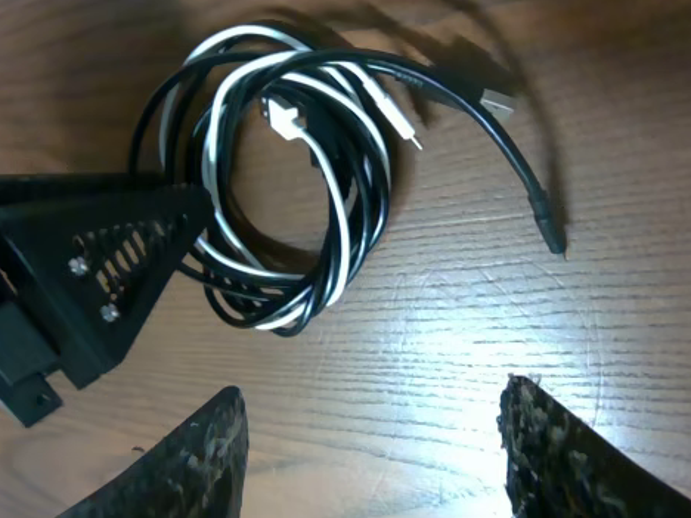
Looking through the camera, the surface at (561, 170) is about 17.2 centimetres away.
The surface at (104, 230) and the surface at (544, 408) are 16.0 centimetres apart.
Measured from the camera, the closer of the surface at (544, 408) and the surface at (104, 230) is the surface at (544, 408).
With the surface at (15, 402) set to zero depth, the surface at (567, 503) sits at -8.9 centimetres.
